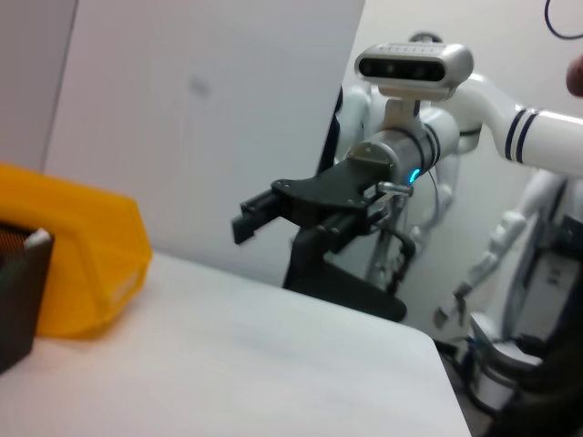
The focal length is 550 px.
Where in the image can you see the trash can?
(83, 254)

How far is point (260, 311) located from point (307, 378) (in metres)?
0.160

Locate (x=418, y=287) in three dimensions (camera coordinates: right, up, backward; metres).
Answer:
(0.693, -0.346, -2.889)

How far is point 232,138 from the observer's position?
0.838 metres

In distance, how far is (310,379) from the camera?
56.8cm

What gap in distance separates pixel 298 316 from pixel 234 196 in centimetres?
22.8

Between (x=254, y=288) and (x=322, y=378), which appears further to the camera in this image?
(x=254, y=288)

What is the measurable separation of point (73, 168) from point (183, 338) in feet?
1.293

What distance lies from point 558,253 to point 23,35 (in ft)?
7.771

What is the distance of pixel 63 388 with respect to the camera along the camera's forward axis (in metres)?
0.442

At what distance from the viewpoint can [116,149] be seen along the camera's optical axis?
2.755 feet

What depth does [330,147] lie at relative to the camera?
208.7 centimetres

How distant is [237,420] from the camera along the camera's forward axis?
461mm

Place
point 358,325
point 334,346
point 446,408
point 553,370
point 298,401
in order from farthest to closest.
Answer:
1. point 553,370
2. point 358,325
3. point 334,346
4. point 446,408
5. point 298,401

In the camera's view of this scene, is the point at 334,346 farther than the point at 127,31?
No

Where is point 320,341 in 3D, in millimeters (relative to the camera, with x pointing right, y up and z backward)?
(42, -146, -670)

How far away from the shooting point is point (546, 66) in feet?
8.219

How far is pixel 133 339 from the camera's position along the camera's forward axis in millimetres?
553
